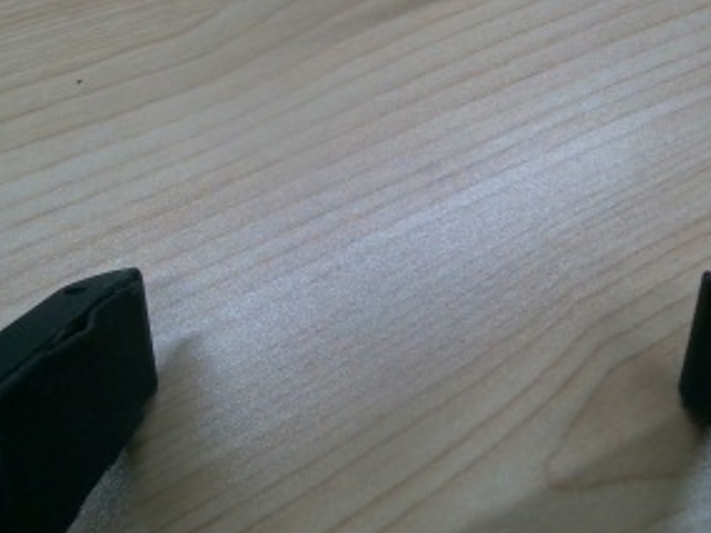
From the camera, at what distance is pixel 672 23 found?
135 mm

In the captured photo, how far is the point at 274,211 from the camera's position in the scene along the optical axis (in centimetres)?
11.3

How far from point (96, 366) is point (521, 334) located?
0.234 ft

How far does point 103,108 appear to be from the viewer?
12.5 centimetres

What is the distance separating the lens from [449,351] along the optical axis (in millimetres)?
100

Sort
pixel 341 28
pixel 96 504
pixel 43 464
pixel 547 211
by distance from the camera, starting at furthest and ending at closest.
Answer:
pixel 341 28 → pixel 547 211 → pixel 96 504 → pixel 43 464

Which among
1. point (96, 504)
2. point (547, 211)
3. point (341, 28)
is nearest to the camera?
point (96, 504)

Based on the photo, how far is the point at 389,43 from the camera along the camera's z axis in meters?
0.133

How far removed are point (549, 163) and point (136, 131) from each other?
0.302 ft

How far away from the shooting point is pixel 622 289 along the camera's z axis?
10.5cm

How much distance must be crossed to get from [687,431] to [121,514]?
0.096 metres

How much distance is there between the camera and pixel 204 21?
137mm

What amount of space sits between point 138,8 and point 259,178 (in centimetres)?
6.4

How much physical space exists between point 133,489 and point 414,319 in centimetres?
5.6

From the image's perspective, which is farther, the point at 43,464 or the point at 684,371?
the point at 684,371

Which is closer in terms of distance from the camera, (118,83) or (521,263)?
(521,263)

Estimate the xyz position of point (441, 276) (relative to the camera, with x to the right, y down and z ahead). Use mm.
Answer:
(17, 2, 106)

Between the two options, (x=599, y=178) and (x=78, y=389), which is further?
(x=599, y=178)

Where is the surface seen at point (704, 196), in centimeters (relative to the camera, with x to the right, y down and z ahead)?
(7.4, -1.5, 11.3)

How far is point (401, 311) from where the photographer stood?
0.339 feet

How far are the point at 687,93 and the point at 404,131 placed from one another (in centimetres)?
6.8

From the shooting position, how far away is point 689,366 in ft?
0.301

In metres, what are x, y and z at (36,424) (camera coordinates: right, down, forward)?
(-0.036, 0.018, 0.061)
